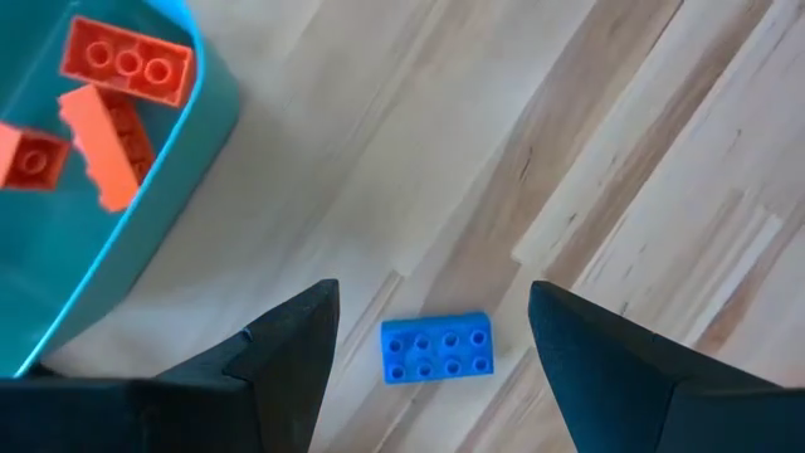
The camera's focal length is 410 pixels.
Q1. If this image were projected onto a see-through screen, is the orange block at (132, 63) on the right or left for viewers on the projector's side?
A1. left

Q2. Scanning the image like a line of Arabic text, which would you come to first, the orange block at (132, 63) or the blue brick at (437, 347)?
A2. the blue brick

